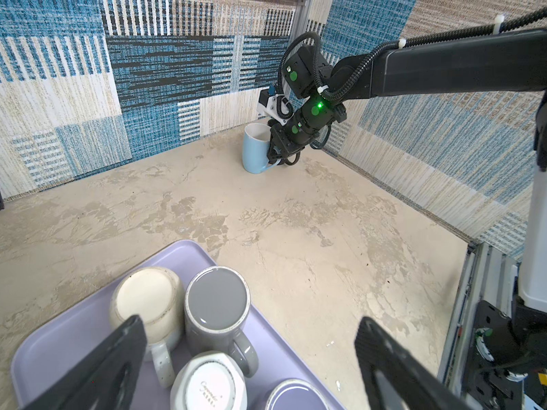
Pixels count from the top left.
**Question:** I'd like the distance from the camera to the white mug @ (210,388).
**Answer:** about 21 cm

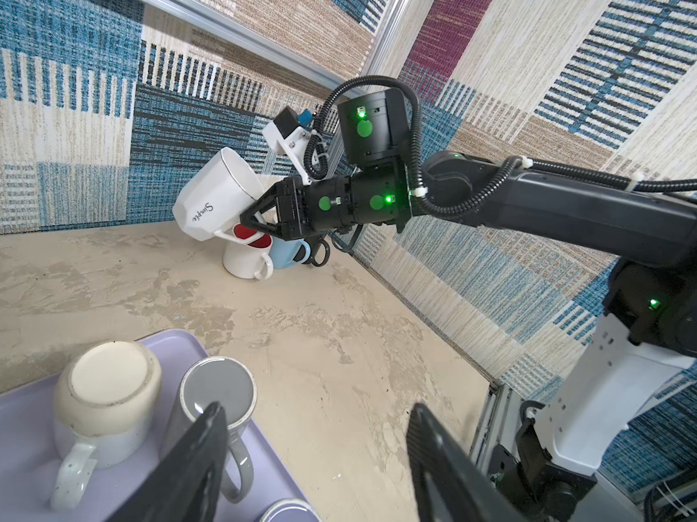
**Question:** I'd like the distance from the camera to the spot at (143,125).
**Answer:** about 49 cm

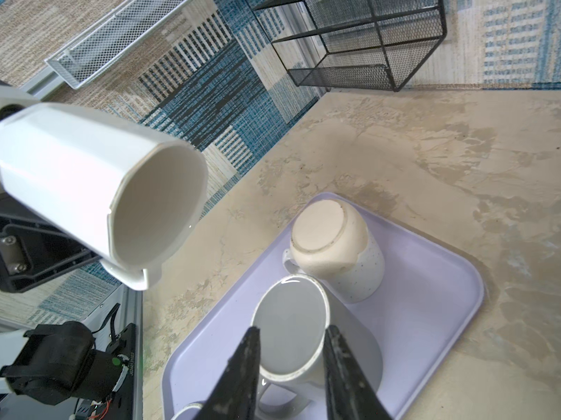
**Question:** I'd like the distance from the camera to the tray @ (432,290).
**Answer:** about 24 cm

